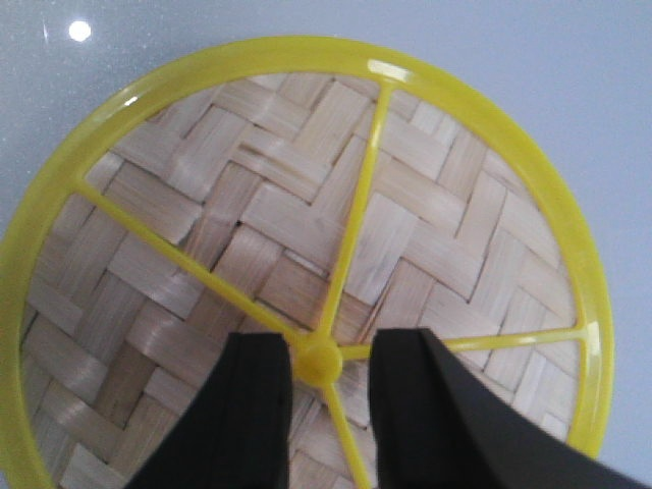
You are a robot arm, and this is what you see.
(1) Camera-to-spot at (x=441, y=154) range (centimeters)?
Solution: 18 cm
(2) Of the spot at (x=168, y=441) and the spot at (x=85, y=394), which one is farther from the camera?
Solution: the spot at (x=85, y=394)
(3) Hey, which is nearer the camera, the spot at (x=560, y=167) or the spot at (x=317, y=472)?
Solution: the spot at (x=317, y=472)
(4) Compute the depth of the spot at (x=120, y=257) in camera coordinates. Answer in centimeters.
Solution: 16 cm
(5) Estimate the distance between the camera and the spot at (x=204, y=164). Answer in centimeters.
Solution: 17 cm
